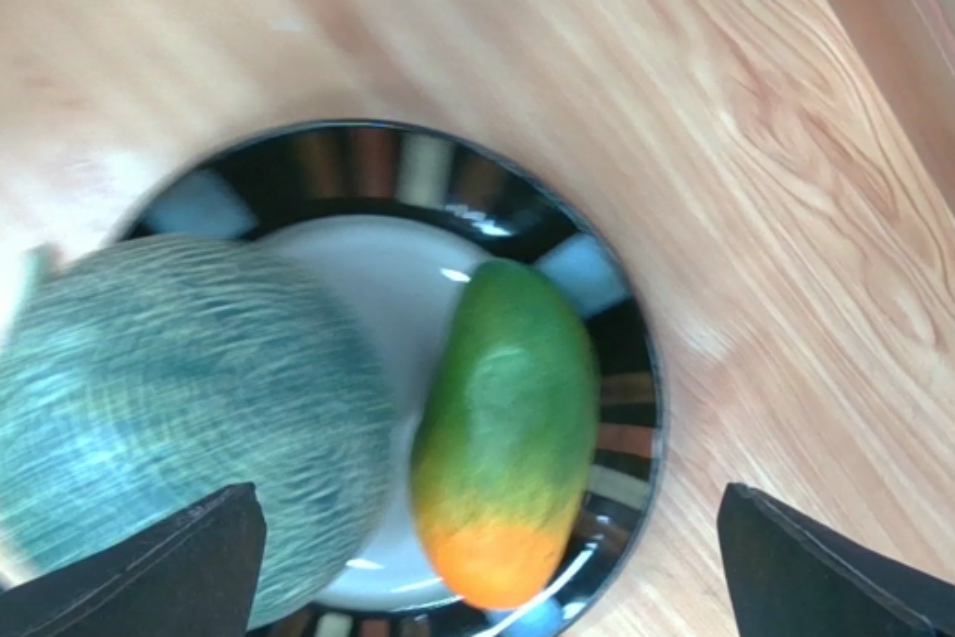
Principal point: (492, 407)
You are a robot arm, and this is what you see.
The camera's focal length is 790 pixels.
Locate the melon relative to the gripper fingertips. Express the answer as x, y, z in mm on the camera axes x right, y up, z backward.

[-75, 14, -41]

